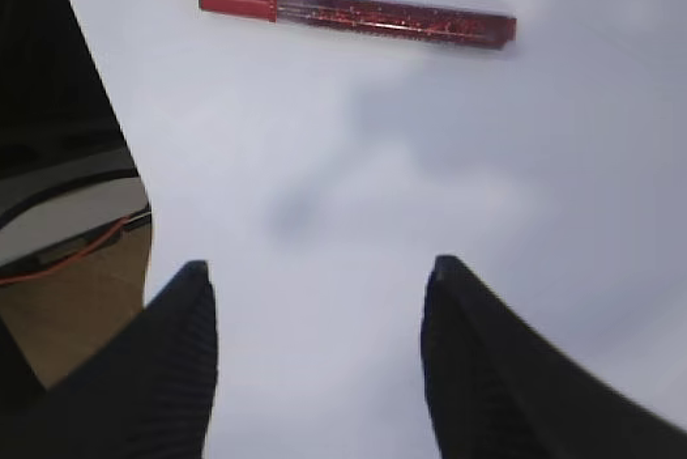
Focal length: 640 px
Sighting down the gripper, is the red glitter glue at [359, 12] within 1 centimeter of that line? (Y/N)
N.
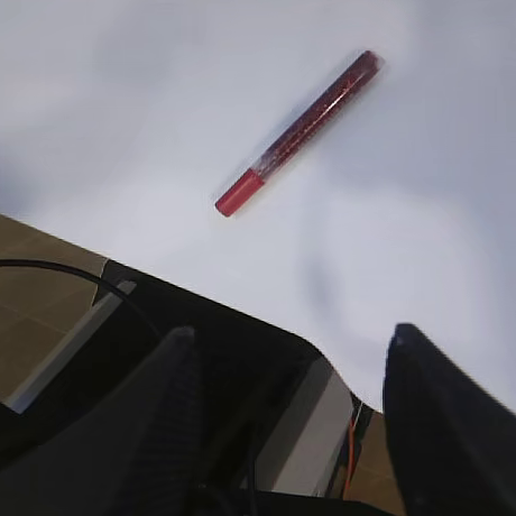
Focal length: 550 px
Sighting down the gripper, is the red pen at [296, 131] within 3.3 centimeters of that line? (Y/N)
Y.
